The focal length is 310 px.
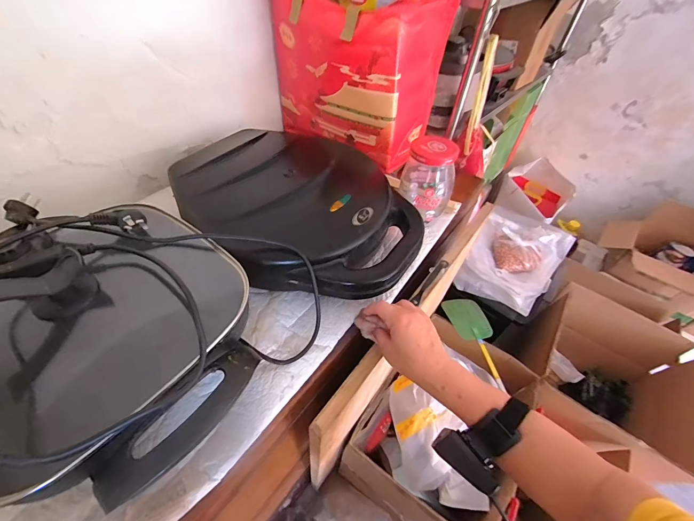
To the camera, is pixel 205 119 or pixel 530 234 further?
pixel 530 234

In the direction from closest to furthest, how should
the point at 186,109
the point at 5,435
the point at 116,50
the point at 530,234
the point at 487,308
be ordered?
1. the point at 5,435
2. the point at 116,50
3. the point at 186,109
4. the point at 487,308
5. the point at 530,234

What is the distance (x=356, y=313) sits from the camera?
1.608 feet

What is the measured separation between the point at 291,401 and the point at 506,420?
0.26 m

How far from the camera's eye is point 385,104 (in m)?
0.66

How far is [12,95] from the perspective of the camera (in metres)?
0.45

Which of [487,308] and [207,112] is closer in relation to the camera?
[207,112]

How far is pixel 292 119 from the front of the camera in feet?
2.85

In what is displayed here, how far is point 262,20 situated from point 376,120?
1.140ft

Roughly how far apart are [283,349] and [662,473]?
0.95 meters

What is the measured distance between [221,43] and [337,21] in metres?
0.26

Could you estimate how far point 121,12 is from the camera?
1.675 feet

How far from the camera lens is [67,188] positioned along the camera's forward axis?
0.56m

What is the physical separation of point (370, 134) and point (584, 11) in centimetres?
120.1

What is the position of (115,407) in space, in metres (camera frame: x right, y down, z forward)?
(-0.301, 0.190, 0.408)

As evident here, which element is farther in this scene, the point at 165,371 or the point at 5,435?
the point at 165,371

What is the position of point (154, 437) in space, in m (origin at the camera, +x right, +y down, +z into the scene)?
(-0.230, 0.211, 0.375)

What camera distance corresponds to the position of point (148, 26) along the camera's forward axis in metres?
0.55

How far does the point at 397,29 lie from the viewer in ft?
1.86

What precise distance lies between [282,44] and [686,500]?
6.918 ft

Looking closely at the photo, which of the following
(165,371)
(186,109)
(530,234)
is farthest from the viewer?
(530,234)

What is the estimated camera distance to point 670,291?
3.754 feet

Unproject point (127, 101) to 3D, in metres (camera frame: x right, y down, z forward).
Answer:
(-0.400, -0.290, 0.575)
